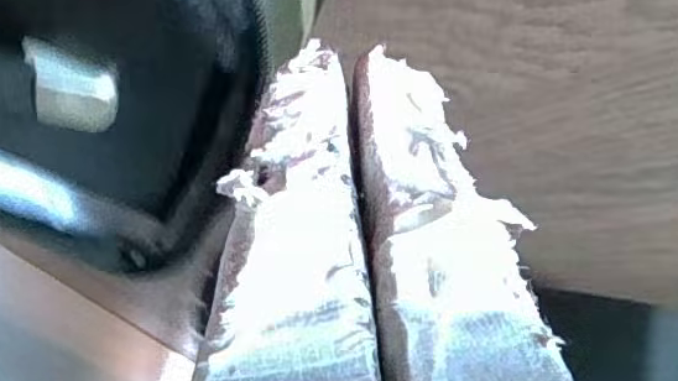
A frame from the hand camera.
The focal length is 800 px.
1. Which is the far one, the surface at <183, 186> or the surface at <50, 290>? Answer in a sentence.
It would be the surface at <50, 290>.
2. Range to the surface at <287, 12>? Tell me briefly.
Roughly 23 centimeters.
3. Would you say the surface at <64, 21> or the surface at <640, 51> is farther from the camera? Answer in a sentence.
The surface at <640, 51> is the more distant one.
